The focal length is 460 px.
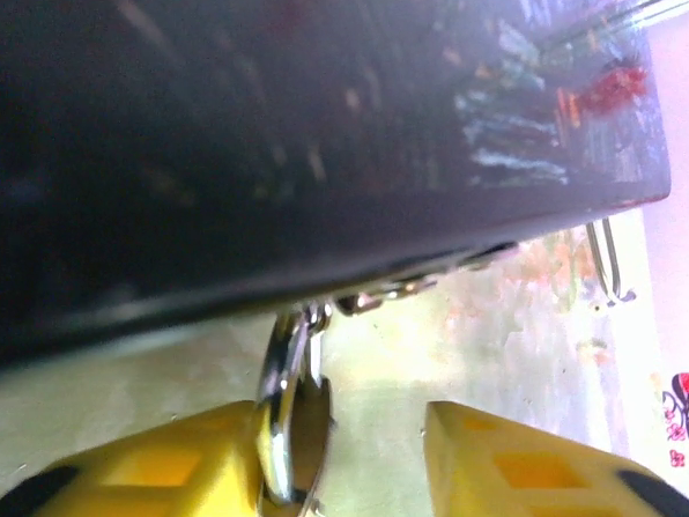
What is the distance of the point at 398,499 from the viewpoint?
6.16 inches

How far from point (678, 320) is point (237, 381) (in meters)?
0.666

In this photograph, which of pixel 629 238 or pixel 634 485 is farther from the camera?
pixel 629 238

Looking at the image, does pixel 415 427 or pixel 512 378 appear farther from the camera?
pixel 512 378

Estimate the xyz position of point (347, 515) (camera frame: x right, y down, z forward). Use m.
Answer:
(0.001, 0.078, 0.138)

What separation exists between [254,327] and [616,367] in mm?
384

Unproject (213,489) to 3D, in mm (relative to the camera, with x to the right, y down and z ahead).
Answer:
(-18, 32, 62)

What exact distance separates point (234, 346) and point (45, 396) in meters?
0.042

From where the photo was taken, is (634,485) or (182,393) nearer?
(634,485)

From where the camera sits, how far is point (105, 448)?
71 mm

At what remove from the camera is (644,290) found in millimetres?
531

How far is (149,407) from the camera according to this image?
0.322ft

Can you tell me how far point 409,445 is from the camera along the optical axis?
165 millimetres

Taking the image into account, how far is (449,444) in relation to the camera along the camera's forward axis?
7.5 cm

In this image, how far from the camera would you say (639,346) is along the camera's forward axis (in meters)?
0.476

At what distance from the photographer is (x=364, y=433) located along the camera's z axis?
0.148 m

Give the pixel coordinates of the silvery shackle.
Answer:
(283, 392)

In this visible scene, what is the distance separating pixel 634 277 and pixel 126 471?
55.4cm
